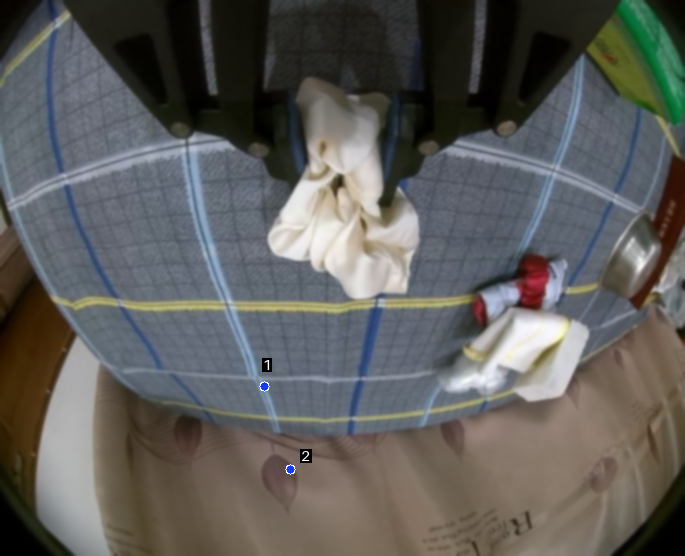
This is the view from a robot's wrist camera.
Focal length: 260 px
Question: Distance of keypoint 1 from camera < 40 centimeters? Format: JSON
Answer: {"estimate": true}

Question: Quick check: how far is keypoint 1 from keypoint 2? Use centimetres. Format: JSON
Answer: {"estimate_cm": 17.0}

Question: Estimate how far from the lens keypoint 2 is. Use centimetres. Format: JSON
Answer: {"estimate_cm": 29.0}

